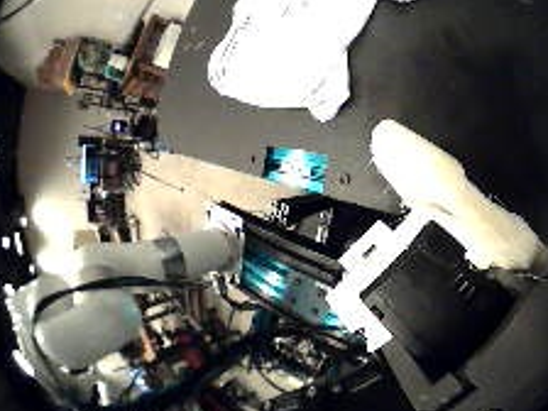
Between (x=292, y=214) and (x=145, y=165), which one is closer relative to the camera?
(x=292, y=214)

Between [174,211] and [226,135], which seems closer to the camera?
[226,135]

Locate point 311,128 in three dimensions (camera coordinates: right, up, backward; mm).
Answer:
(44, 91, -205)

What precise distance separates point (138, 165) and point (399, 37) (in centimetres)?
447.2

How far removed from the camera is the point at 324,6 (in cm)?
14.6

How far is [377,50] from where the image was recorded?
0.451ft

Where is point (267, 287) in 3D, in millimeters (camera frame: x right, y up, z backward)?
(-15, -173, -383)

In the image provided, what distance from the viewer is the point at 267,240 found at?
37.5 cm

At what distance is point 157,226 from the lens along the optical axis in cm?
280.9

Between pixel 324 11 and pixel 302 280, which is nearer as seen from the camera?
pixel 324 11

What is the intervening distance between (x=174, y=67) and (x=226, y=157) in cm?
45.0

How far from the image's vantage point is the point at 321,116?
183mm

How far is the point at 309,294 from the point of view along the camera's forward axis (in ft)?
1.04

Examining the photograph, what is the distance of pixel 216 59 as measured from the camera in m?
0.28

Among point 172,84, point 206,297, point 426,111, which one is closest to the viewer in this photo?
point 426,111

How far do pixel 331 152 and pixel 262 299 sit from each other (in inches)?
13.72

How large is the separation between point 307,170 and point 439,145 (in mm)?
157

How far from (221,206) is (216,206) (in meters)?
0.01

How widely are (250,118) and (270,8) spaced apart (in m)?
0.19

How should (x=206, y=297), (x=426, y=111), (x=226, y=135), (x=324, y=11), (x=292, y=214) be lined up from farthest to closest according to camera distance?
(x=206, y=297) → (x=292, y=214) → (x=226, y=135) → (x=324, y=11) → (x=426, y=111)

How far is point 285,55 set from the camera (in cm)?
19.5

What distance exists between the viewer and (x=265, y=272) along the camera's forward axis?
38.0 centimetres

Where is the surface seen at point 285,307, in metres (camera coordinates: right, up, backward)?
(0.018, -0.209, -0.364)
